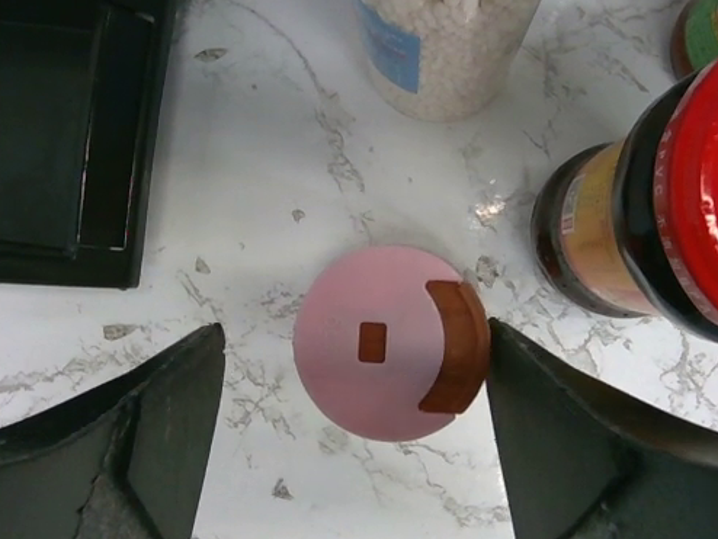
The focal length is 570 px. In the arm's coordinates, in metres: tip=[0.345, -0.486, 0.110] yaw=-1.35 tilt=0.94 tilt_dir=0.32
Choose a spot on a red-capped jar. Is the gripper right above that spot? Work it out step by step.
Red-capped jar: at (680, 221)
Where the gripper would land: (352, 337)
Error right in the picture ~ 0.067 m
Error up in the picture ~ 0.023 m
Picture right, in the arm's axes = (cos(yaw), sin(yaw)) = (cos(-1.35), sin(-1.35)) = (0.219, -0.976)
Picture up, in the arm's axes = (-sin(yaw), cos(yaw)) = (0.976, 0.219)
Move = error right * picture right + error up * picture up = 0.067 * (0.219, -0.976) + 0.023 * (0.976, 0.219) = (0.037, -0.060) m
Target = tip + move = (0.345, -0.486) + (0.037, -0.060) = (0.382, -0.546) m
Length of the move = sqrt(0.037**2 + (-0.060)**2) = 0.070 m
Lined up (within 0.02 m)? 0.070 >= 0.02, so no
